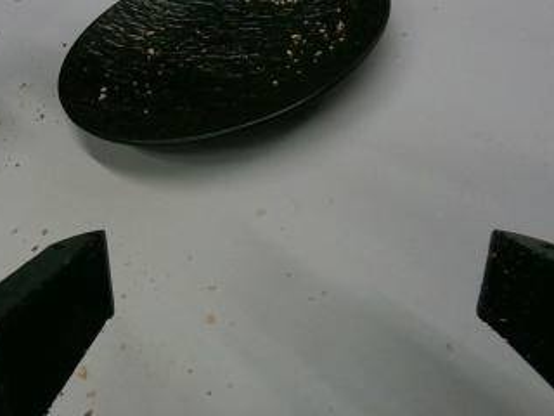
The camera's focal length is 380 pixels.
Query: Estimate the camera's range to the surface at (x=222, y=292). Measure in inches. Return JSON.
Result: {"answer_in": 5.9}
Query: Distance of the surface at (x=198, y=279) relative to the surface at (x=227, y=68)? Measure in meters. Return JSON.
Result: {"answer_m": 0.132}
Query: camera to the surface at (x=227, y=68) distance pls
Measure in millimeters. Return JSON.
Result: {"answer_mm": 222}
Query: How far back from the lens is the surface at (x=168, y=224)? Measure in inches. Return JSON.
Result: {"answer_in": 6.9}
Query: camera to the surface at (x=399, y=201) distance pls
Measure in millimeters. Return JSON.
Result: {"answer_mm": 159}
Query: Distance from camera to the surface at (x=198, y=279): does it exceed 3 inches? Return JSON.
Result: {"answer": true}
